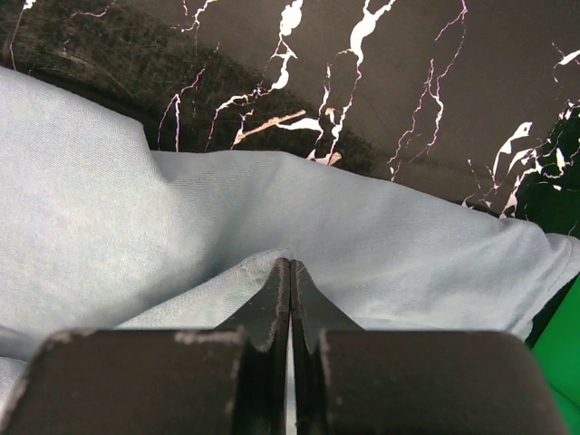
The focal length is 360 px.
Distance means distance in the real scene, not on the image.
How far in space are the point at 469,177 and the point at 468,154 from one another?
0.01 meters

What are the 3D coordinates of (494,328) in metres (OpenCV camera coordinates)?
(0.118, 0.063, 0.207)

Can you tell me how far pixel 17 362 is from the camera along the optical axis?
166 millimetres

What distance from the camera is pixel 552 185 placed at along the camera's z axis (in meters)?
0.21

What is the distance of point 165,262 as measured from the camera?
162mm

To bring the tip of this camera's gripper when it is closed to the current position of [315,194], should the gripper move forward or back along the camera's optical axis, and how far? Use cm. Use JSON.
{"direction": "forward", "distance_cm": 2.5}

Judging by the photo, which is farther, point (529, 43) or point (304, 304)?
point (529, 43)

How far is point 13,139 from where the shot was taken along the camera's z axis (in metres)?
0.14

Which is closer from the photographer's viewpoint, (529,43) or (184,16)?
(184,16)

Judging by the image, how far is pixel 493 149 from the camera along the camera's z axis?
0.633 feet

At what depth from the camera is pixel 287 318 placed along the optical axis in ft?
0.30

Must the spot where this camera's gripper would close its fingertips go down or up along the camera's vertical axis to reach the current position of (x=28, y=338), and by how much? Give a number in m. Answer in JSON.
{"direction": "down", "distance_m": 0.036}

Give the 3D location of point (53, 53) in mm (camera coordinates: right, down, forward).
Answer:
(-98, -69, 143)

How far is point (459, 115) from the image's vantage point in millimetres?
184

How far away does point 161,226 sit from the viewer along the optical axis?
0.16m

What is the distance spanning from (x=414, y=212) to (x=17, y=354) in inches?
8.11

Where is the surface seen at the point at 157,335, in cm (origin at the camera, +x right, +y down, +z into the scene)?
(-1.3, 1.1, 3.4)

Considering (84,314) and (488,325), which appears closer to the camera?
(84,314)

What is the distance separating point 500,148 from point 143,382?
21.4cm

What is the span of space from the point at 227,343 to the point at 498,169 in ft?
0.68

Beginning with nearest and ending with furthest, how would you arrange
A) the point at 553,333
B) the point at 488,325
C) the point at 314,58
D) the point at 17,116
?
1. the point at 17,116
2. the point at 314,58
3. the point at 488,325
4. the point at 553,333

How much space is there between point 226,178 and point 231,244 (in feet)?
0.11

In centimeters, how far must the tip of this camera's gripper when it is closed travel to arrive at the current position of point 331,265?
3.8

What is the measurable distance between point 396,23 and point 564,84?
0.10m

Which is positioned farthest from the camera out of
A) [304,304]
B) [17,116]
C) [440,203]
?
[440,203]

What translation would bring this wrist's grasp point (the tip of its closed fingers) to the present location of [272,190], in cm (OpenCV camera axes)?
(-0.8, -3.4, 2.0)

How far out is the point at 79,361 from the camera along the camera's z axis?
32mm
